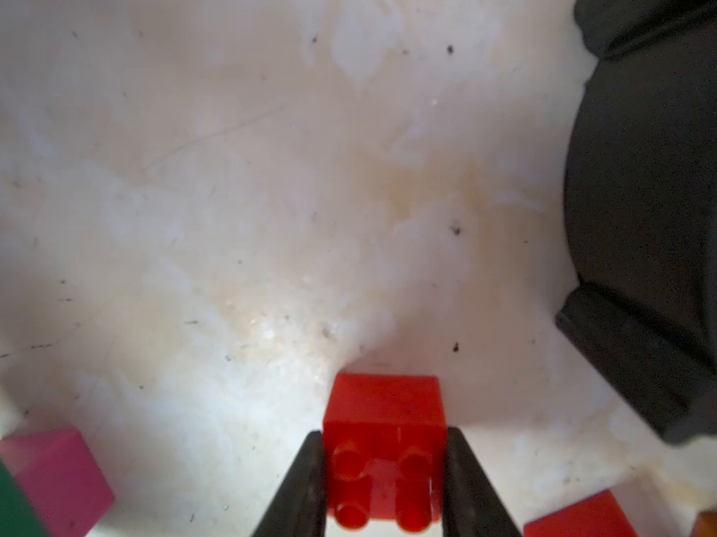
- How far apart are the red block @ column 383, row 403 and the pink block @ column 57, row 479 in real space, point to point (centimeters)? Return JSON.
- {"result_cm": 11.2}
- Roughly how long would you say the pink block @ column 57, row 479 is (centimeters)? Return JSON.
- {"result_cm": 3.6}
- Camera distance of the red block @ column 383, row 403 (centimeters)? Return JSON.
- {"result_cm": 8.7}
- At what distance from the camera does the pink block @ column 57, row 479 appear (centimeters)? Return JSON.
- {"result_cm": 10.7}
